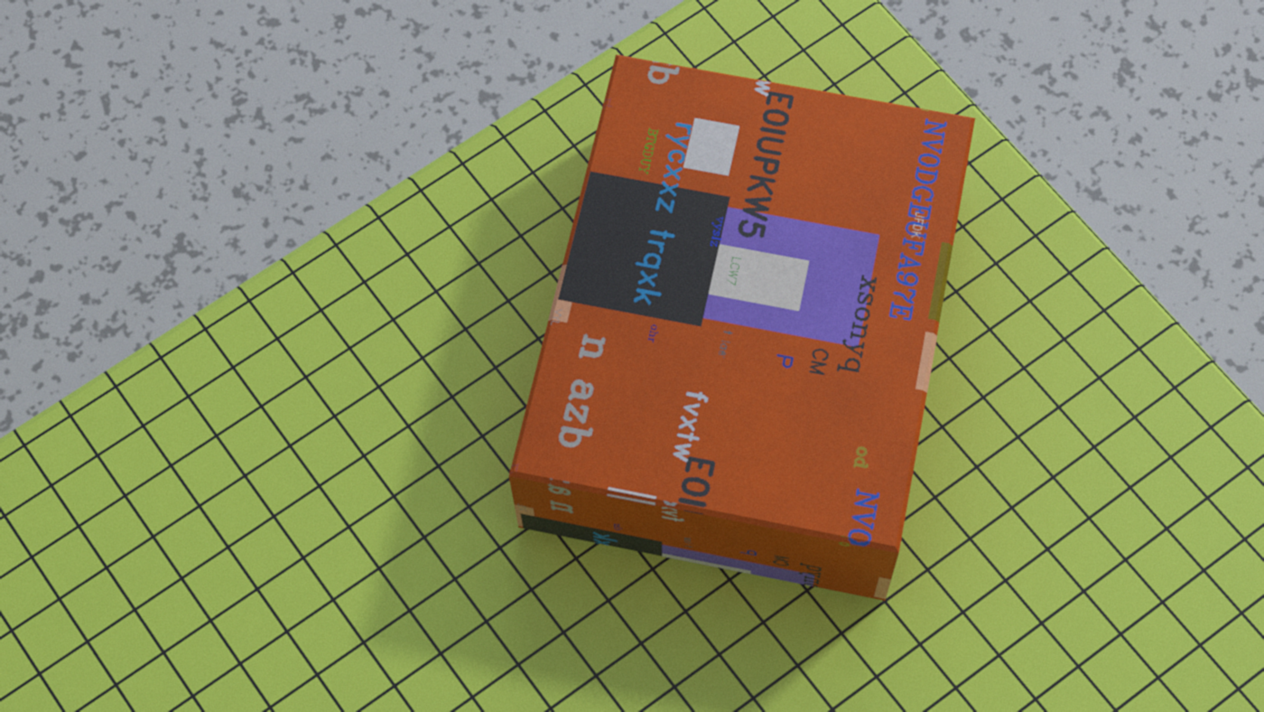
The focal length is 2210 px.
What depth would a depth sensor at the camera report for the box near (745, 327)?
About 15.1 inches.

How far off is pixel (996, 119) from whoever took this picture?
About 47.7 inches.

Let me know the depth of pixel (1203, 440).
15.8 inches, roughly.

